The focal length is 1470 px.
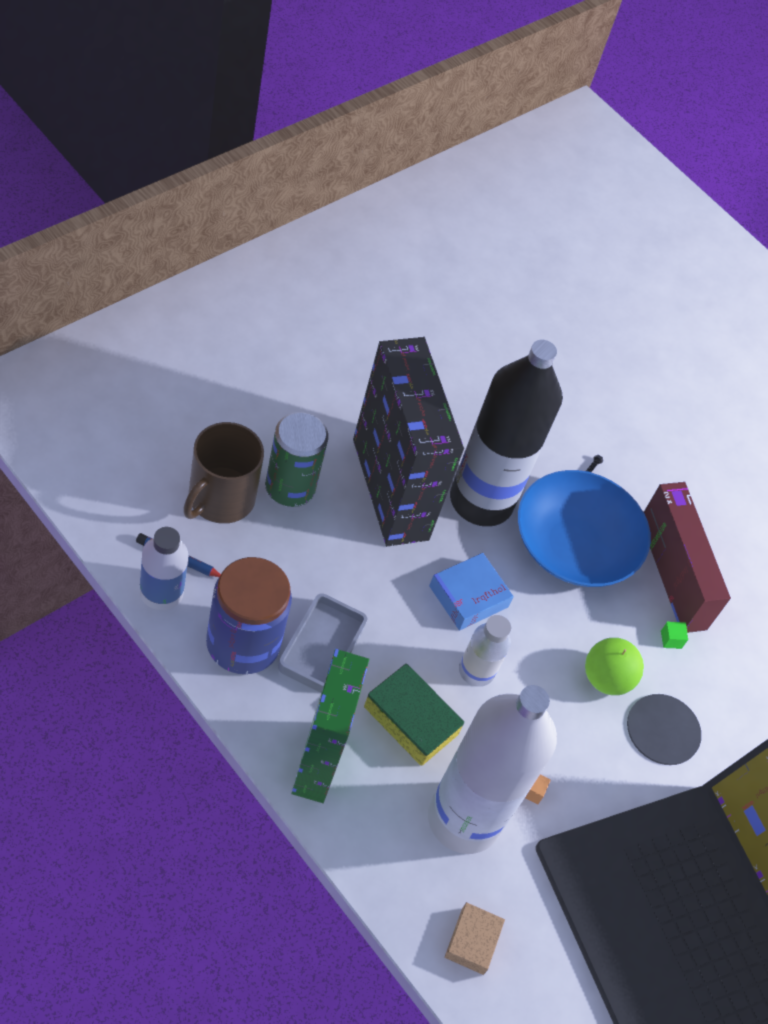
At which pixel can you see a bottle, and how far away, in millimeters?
[493,770], 1490 millimeters

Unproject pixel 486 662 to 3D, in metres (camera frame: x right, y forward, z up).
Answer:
(0.121, 1.740, -0.178)

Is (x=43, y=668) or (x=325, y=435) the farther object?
(x=43, y=668)

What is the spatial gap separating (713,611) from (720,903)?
364 millimetres

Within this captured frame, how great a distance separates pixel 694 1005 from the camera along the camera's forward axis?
1610mm

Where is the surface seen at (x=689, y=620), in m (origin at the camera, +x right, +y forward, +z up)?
(0.386, 1.860, -0.137)

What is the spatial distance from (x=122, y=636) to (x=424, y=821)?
1049 mm

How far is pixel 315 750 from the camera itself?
1568 mm

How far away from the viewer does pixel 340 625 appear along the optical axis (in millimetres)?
1802

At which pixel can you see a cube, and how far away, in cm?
[674,635], 185.3 cm

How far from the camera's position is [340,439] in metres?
1.96

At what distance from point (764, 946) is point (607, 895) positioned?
0.19 metres

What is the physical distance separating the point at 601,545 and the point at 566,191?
2.145 ft

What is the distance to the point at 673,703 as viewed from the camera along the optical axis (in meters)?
1.82

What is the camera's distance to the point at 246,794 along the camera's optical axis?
247.3cm

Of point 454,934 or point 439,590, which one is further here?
point 439,590

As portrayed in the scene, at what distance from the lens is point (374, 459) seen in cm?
187.7

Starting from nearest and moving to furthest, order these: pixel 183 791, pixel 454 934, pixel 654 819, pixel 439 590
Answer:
pixel 454 934 → pixel 654 819 → pixel 439 590 → pixel 183 791

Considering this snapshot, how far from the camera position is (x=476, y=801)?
1.56 metres
